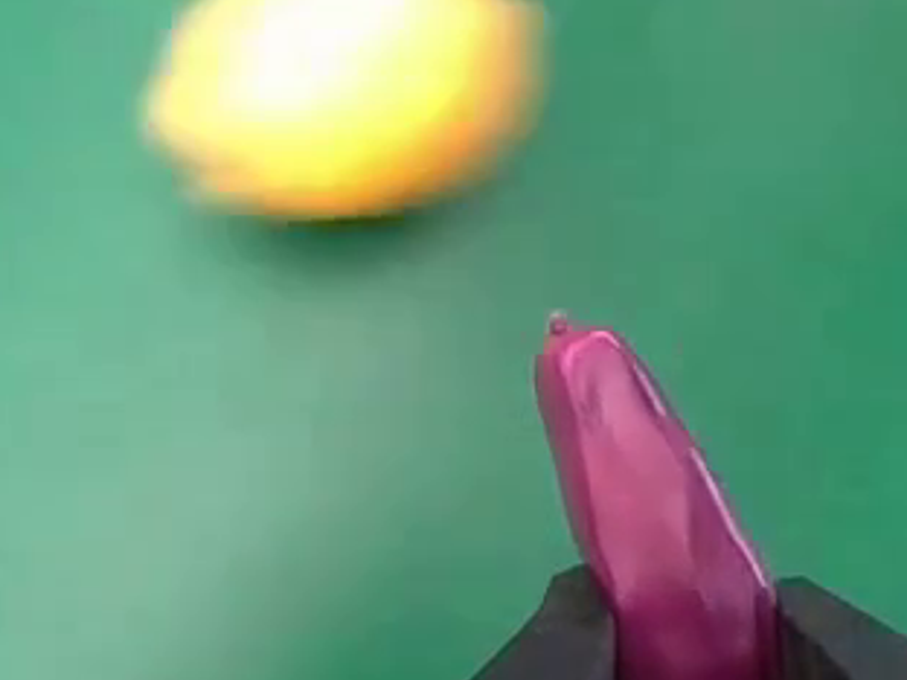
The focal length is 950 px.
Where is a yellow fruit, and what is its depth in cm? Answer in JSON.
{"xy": [347, 77], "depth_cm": 18.5}
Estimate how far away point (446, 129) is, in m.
0.198
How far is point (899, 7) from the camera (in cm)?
28.7
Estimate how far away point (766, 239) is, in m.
0.258
